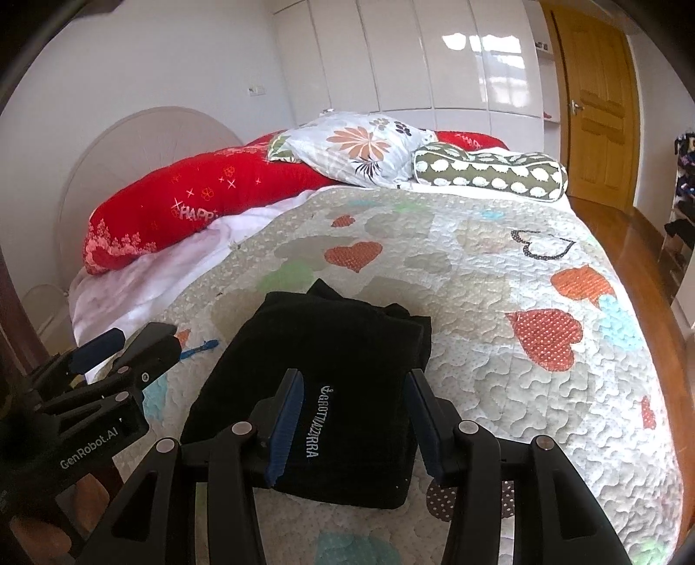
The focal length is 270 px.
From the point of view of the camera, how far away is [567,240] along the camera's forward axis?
345mm

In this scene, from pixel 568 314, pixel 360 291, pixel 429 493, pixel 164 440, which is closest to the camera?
pixel 164 440

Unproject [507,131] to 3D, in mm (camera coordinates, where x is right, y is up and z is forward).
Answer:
(1167, 1305, 1401)

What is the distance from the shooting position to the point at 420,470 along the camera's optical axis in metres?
0.17

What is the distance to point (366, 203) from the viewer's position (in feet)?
1.87

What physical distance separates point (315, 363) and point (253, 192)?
67.6 cm

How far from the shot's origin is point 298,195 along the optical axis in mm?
753

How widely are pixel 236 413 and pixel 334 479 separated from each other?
88 mm

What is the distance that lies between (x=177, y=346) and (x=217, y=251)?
461 mm

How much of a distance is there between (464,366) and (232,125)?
2.14 metres

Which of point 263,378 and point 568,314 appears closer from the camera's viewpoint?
point 263,378

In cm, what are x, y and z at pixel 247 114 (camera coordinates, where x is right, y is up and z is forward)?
(-79.8, 152.7, 158.9)

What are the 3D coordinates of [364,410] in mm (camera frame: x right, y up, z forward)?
(11, -73, 182)

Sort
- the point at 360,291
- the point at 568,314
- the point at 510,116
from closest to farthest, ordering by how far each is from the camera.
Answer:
the point at 568,314 < the point at 360,291 < the point at 510,116

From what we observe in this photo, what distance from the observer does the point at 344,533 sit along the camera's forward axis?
0.14 metres

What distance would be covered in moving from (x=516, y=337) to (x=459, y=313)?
0.07 meters

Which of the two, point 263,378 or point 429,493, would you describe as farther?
point 263,378

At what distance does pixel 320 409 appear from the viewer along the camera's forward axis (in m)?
0.19

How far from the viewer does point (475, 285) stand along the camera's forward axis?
30.8 centimetres

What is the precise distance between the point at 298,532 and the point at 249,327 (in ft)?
0.64

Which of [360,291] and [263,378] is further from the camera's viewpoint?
[360,291]

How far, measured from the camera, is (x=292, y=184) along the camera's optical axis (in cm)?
73.3

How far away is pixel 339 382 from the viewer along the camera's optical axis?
0.666ft
